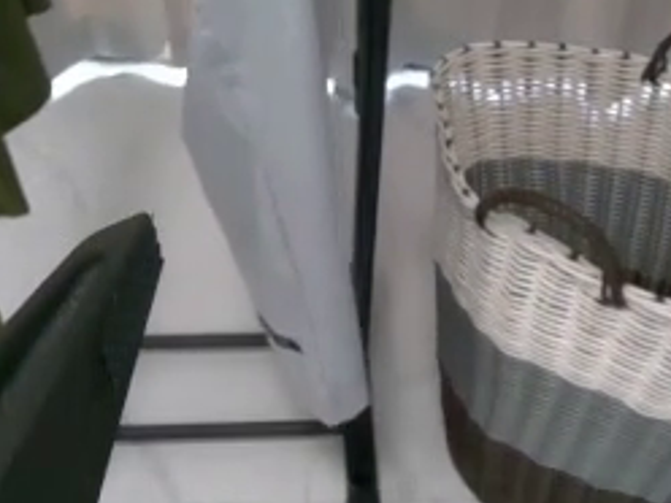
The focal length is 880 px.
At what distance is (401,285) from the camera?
1.278 meters

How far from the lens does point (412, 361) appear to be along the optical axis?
3.886 ft

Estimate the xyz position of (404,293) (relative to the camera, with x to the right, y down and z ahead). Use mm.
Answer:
(104, 58, 1265)

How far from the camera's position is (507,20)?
61.21 inches

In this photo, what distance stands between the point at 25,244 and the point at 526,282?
853 mm

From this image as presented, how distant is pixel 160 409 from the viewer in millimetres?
1123

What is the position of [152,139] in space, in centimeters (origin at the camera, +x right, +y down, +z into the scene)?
(-30.2, -19.1, 151.0)

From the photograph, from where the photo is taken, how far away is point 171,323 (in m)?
1.217

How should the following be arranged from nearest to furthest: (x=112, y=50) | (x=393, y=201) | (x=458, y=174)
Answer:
(x=458, y=174), (x=393, y=201), (x=112, y=50)

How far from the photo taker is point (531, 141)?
1.008 meters

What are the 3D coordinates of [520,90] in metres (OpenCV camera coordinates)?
(0.210, -0.182, 0.965)

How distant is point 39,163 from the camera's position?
1.454 meters

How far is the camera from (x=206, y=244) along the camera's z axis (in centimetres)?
133.0

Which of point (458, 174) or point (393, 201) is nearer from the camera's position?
point (458, 174)

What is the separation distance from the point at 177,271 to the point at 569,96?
0.619 meters

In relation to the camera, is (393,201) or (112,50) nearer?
(393,201)

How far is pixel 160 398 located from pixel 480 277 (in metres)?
0.523

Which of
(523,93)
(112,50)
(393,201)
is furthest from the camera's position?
(112,50)

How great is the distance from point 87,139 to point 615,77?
0.920m

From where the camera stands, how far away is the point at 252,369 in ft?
3.829

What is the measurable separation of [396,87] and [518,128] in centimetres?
65.0

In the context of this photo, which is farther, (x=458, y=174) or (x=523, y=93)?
(x=523, y=93)

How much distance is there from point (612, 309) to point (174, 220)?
819mm
